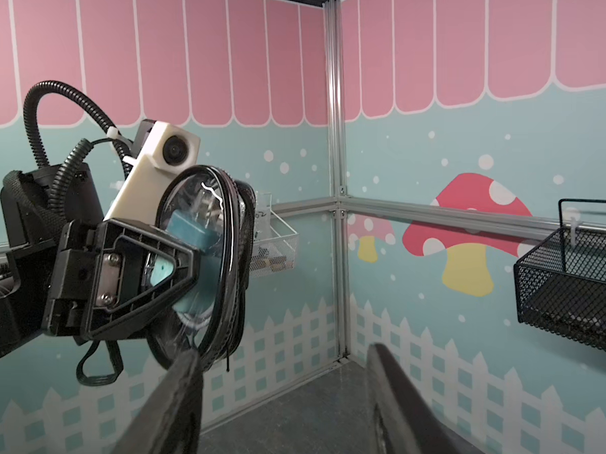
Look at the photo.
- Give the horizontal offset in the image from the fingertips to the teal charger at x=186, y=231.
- 5.2 cm left.
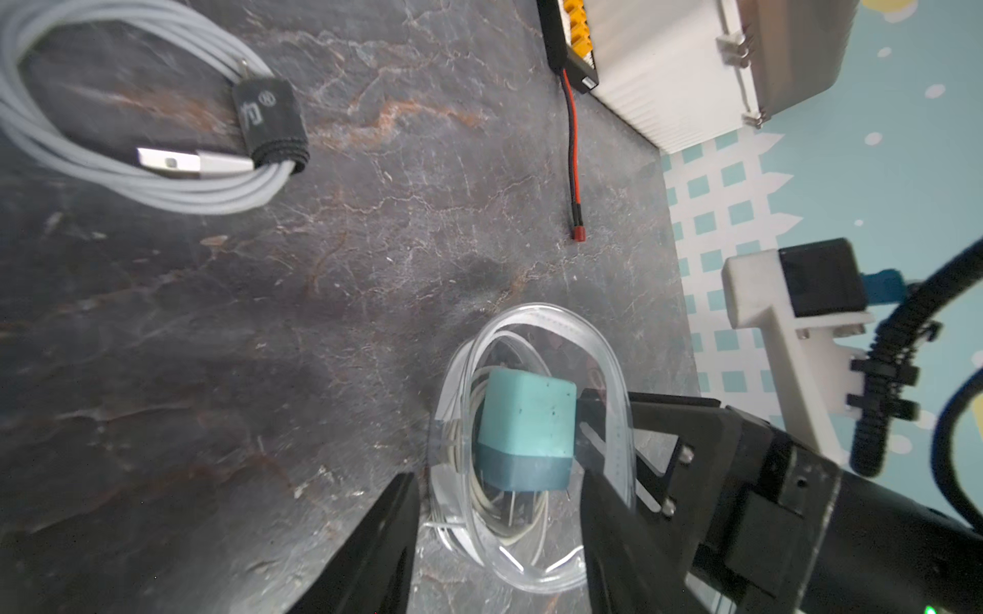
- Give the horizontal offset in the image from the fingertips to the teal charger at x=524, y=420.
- 1.2 cm right.
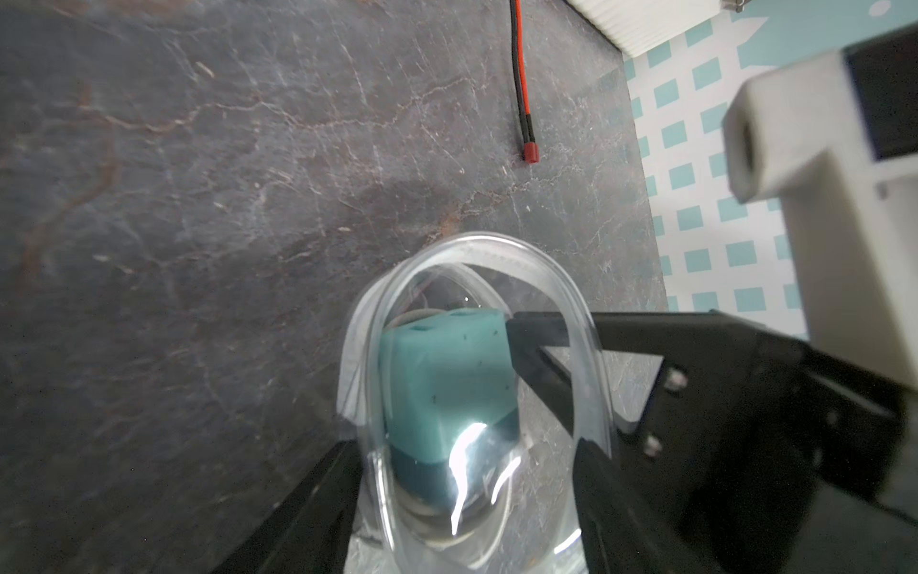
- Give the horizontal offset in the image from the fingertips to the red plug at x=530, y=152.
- 4.5 cm right.
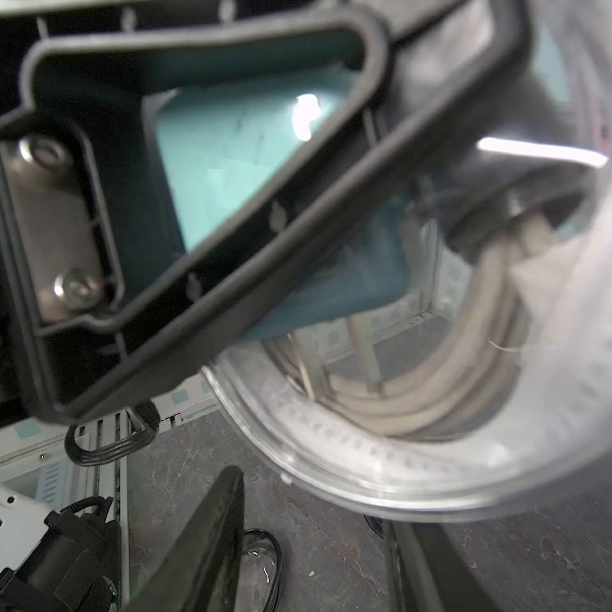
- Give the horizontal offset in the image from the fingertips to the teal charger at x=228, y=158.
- 1.3 cm left.
